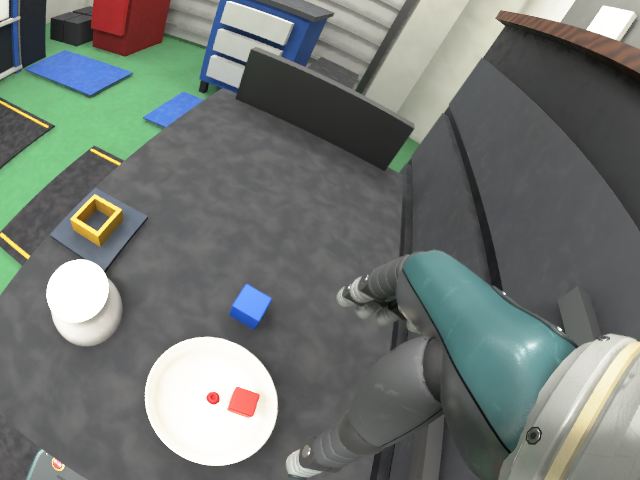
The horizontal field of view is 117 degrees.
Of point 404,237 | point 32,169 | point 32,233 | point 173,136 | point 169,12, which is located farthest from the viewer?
point 169,12

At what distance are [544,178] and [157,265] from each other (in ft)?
2.180

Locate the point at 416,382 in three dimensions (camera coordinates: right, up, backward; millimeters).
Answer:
(29, -43, -85)

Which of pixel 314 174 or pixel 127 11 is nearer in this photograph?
pixel 314 174

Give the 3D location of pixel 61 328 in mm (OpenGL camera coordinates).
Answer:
(-371, -127, -330)

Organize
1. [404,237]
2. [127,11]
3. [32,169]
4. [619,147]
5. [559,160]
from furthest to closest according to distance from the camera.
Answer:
[127,11] → [32,169] → [404,237] → [559,160] → [619,147]

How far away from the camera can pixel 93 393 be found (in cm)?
32.4

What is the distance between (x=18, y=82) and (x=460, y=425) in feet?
11.436

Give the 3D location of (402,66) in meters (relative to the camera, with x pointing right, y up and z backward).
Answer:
(0.791, 1.663, -2.619)

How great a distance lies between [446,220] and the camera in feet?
2.273

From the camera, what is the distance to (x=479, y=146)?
67.0 centimetres

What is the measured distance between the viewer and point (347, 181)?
86.3 cm

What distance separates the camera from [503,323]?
7.4cm

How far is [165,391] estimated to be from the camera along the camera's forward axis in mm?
364

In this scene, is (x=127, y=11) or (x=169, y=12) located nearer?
(x=127, y=11)

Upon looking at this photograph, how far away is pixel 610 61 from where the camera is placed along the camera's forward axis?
0.944 ft

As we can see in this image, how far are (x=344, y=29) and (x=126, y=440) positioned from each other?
11.143 feet

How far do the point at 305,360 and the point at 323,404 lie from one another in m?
0.081

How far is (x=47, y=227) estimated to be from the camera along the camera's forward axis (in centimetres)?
117.8

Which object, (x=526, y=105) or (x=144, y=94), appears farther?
(x=144, y=94)

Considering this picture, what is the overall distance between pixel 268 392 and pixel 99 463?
273 millimetres

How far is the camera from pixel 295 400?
44.8cm

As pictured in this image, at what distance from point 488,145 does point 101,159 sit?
6.550ft
